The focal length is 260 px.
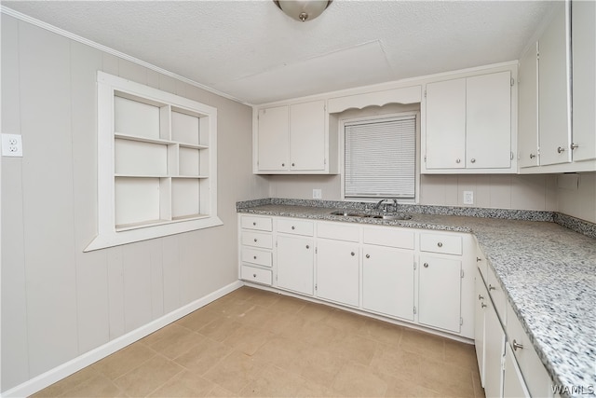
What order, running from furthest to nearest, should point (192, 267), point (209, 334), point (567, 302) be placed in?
point (192, 267) → point (209, 334) → point (567, 302)

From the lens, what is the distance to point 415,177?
2752mm

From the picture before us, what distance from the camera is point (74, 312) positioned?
177 centimetres

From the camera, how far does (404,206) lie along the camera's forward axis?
278 cm

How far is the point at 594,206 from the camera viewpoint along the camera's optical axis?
1.59m

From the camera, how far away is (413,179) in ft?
9.07

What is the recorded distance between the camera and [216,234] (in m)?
2.87

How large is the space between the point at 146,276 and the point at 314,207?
1925 millimetres

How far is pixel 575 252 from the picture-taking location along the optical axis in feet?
4.27

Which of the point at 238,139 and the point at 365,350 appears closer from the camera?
the point at 365,350

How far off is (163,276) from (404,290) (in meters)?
2.11

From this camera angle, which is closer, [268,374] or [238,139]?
[268,374]

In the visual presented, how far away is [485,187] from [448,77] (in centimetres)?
105

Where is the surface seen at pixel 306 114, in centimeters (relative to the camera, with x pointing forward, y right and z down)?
(300, 10, -97)

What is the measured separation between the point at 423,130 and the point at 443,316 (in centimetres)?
160

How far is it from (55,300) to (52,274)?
171 millimetres

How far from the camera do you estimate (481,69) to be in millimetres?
2158

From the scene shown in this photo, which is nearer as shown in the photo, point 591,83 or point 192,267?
point 591,83

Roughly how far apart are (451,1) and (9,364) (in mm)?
3175

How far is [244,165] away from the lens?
323cm

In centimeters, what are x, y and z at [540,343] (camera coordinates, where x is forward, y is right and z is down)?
(62, 57, 34)

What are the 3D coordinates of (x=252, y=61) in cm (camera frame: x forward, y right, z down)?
(212, -36, -110)

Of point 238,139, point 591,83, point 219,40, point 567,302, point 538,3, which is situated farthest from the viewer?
point 238,139
